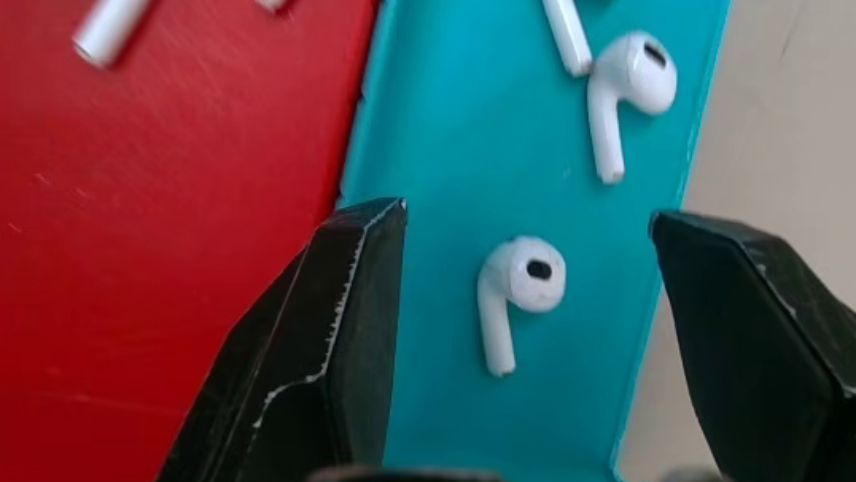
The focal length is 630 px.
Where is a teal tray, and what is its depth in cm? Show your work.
Location: (465, 45)
Edge pixels: (367, 77), (691, 164)
Apparent size = √((691 − 367)² + (164 − 77)²) = 335 px
True size ≈ 7.4 cm
Depth = focal length × true size / apparent size = 630 × 7.4 / 335 = 13.9 cm
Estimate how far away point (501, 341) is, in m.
0.131
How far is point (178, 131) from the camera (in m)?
0.123
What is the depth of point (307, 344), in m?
0.062
